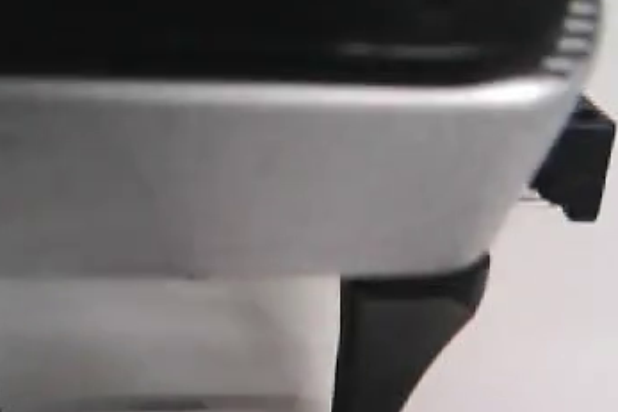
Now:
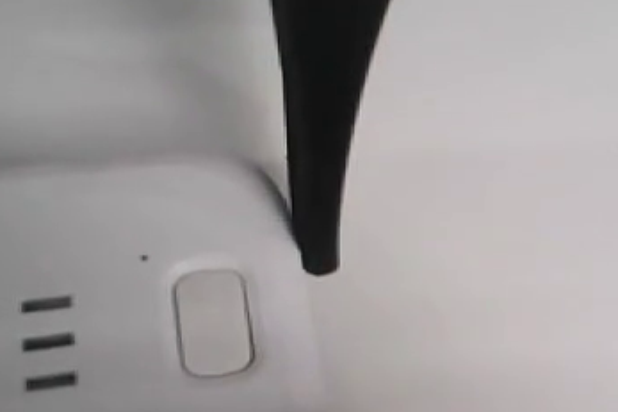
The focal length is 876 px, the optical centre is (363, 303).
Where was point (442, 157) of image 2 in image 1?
[449, 405]
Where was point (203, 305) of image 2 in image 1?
out of view
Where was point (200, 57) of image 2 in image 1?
[264, 301]
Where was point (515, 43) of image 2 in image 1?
[518, 311]
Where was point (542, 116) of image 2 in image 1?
[534, 377]
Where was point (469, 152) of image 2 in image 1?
[471, 402]
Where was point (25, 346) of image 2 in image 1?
out of view
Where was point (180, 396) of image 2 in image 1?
out of view
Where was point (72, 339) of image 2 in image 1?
out of view
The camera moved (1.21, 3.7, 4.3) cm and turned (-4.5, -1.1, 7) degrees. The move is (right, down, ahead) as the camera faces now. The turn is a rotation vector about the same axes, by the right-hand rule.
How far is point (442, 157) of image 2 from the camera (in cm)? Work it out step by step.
In image 1: (449, 405)
Lens distortion: small
Corrected for the turn = (449, 405) rotated by (4.5, 1.1, -7) degrees = (473, 324)
Disparity in y = 324 - 157 = 167 px
Pixels from centre = 324 - 303 = 21 px
Depth = (focal length * move down - pixels from centre * move ahead) / disparity = (876 * 3.7 - 21 * 4.3) / 167 = (3241.2 - 90.3) / 167 = 3150.9 / 167 = 18.9 cm
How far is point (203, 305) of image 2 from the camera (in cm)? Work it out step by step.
In image 1: out of view, so can't triangulate
Depth: about 14.1 cm
